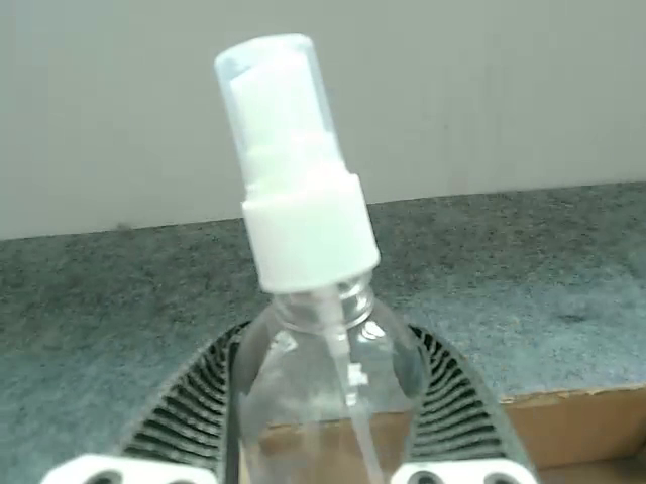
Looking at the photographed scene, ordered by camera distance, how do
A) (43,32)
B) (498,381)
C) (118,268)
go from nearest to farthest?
1. (498,381)
2. (43,32)
3. (118,268)

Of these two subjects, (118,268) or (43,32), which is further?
(118,268)

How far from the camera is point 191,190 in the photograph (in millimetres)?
304

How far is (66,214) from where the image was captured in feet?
0.977

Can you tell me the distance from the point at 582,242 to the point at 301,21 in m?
0.222

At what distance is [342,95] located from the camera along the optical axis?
286 mm

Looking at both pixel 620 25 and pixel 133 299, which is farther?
pixel 620 25

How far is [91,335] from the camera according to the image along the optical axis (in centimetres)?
23.2

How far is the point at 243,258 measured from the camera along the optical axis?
0.926ft

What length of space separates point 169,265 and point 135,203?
0.186ft

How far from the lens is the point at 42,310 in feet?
0.809

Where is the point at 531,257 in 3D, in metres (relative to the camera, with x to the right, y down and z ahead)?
(0.122, 0.009, 0.283)

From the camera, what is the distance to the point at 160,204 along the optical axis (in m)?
0.306

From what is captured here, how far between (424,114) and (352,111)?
4.9 centimetres

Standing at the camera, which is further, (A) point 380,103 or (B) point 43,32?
(A) point 380,103

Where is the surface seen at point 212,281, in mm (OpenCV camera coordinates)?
(-71, 23, 265)

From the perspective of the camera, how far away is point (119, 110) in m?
0.267

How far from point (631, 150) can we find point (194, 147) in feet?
1.058

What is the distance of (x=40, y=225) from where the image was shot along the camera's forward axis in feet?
0.981

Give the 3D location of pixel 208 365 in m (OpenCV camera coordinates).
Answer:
(-0.028, 0.027, 0.100)

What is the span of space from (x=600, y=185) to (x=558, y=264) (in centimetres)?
12.7

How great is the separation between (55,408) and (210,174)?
16.1 cm

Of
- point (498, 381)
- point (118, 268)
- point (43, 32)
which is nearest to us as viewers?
point (498, 381)
